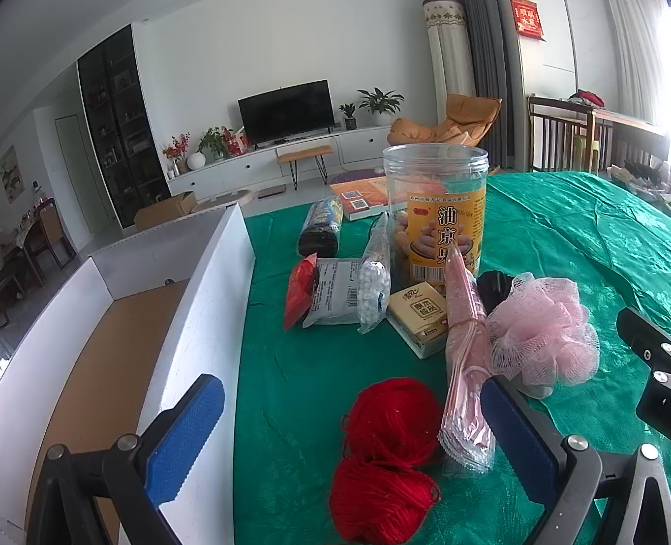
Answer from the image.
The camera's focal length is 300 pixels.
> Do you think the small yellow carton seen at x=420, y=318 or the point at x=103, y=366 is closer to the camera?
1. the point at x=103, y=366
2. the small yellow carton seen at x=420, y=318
2. the small yellow carton seen at x=420, y=318
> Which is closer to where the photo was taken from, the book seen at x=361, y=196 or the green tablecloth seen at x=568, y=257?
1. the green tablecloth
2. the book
1. the green tablecloth
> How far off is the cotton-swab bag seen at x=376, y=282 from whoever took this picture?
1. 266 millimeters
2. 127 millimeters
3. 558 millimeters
1. 266 millimeters
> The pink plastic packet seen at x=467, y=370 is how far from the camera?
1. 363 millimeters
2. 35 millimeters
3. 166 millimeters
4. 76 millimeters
3. 166 millimeters
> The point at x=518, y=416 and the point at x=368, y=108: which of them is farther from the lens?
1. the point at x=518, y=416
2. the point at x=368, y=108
2. the point at x=368, y=108
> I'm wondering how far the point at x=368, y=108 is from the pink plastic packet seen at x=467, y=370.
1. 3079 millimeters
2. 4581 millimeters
1. 3079 millimeters
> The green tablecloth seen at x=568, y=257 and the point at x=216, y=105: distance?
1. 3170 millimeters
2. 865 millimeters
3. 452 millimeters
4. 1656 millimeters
1. 3170 millimeters
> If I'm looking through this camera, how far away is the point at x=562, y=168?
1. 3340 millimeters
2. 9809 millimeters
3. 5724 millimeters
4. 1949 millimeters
4. 1949 millimeters
